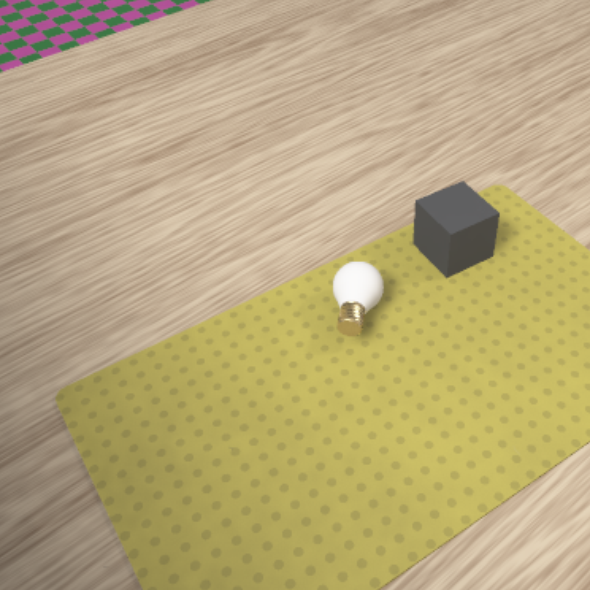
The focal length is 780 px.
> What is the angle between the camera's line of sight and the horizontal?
Roughly 47 degrees.
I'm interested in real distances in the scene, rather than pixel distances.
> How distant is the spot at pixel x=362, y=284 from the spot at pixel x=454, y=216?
Roughly 8.5 centimeters.
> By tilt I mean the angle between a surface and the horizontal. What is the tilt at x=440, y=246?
Roughly 90 degrees.
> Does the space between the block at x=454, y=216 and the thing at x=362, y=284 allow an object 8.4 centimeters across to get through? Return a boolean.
False
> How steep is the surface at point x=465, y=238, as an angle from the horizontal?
Roughly 89 degrees.
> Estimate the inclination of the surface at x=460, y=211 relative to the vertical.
Roughly 90 degrees.
